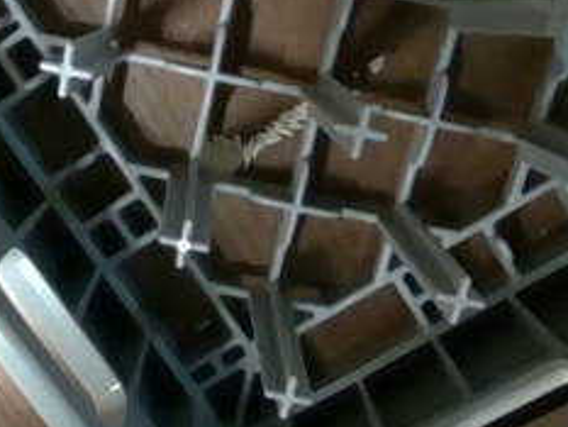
**Question:** From the camera's point of view, is pixel [357, 115] more than 0.31m away? (yes/no)
**Answer:** no

**Question:** So how far away from us is pixel [57, 130] in this picture (meters)? No need to be exact.
**Answer:** 0.28

**Question:** need distance pixel [125, 276] to pixel [383, 103]
Use meters. No need to be exact.
**Answer:** 0.11

